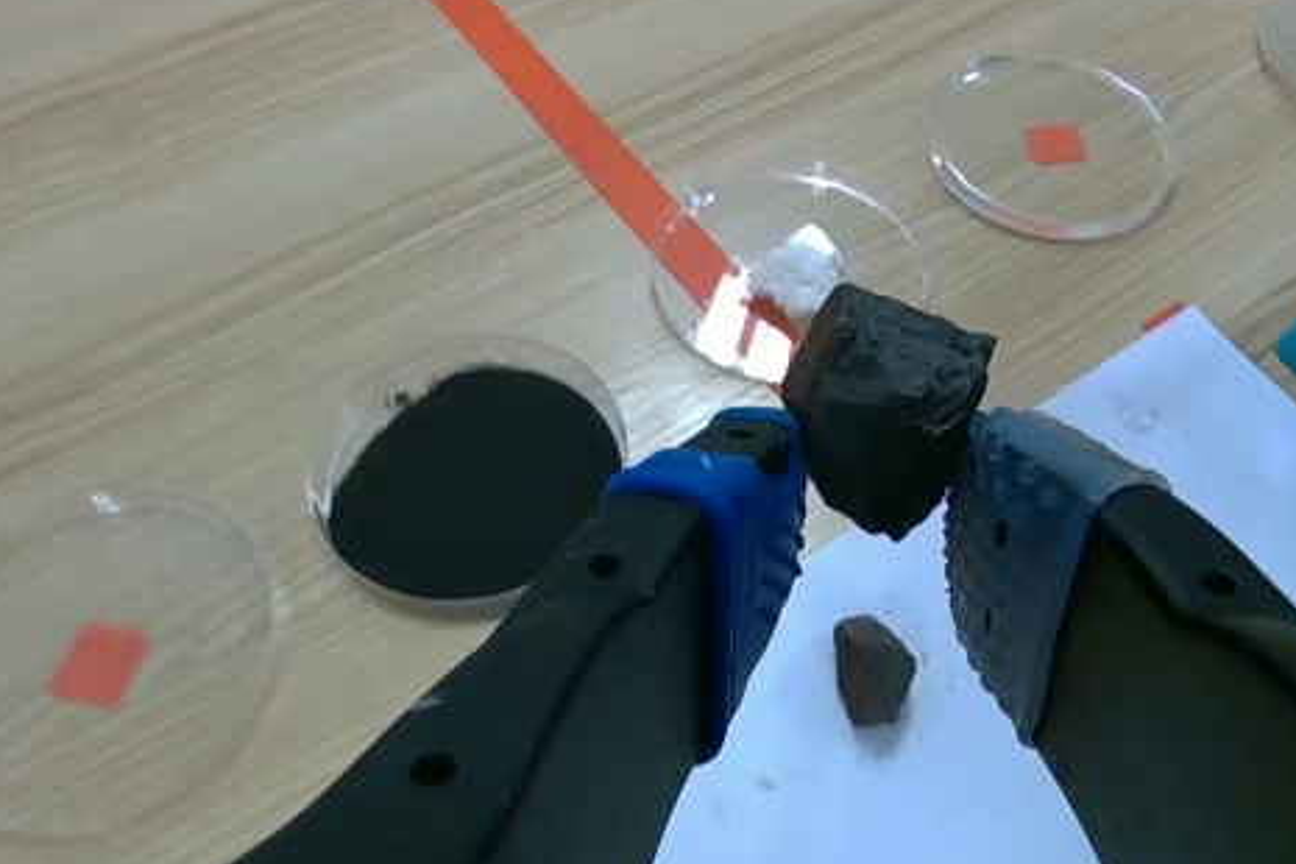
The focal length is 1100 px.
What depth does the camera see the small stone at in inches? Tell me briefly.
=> Approximately 10.5in.
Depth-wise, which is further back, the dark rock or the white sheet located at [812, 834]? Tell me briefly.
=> The more distant is the white sheet.
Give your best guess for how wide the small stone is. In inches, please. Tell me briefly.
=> It's about 0.8in across.
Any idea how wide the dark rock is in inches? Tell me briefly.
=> I'd say 0.9in.
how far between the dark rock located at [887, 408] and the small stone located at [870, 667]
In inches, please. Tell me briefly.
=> About 5.8in.
